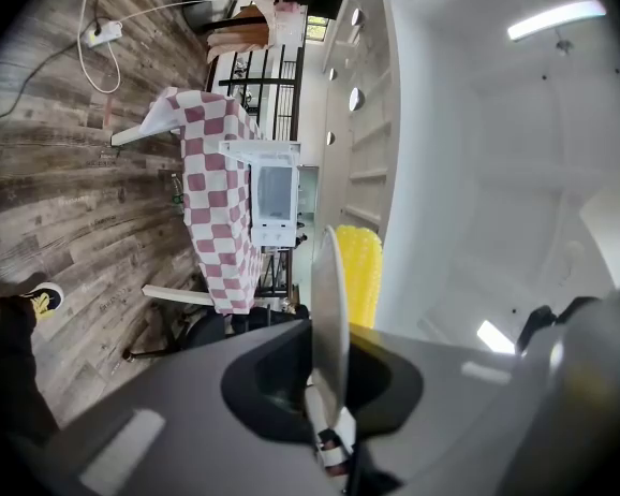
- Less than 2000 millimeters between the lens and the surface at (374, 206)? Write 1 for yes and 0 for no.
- 0
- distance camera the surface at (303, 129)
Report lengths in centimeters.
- It's 464.4 centimeters away.
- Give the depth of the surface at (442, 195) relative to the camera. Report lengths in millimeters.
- 1800 millimeters, roughly.
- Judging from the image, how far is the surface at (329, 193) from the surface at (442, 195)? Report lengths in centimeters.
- 439.6 centimeters or so.
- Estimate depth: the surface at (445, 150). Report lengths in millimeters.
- It's about 1557 millimeters away.
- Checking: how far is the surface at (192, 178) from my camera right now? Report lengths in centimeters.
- Somewhere near 54.3 centimeters.
